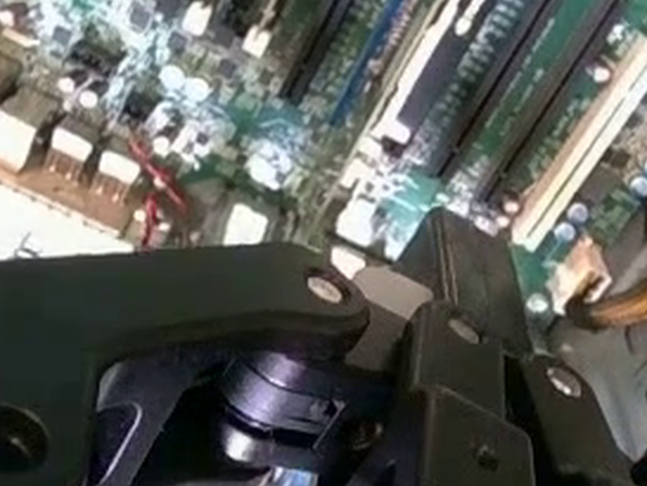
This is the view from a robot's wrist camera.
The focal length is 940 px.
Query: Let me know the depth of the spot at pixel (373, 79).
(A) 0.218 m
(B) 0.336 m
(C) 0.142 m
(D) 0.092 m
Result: B
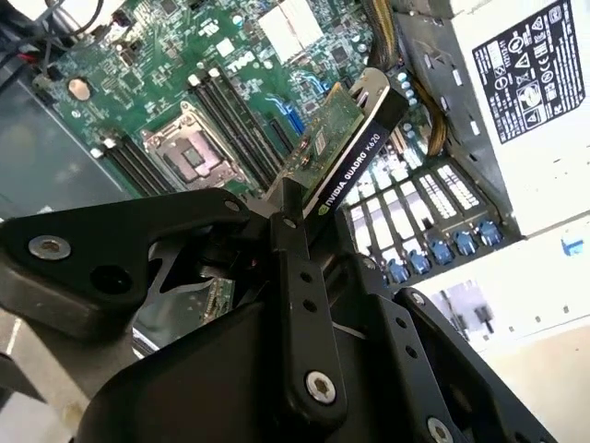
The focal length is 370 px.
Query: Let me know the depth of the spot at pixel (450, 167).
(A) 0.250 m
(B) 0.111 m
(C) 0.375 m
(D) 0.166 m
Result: C
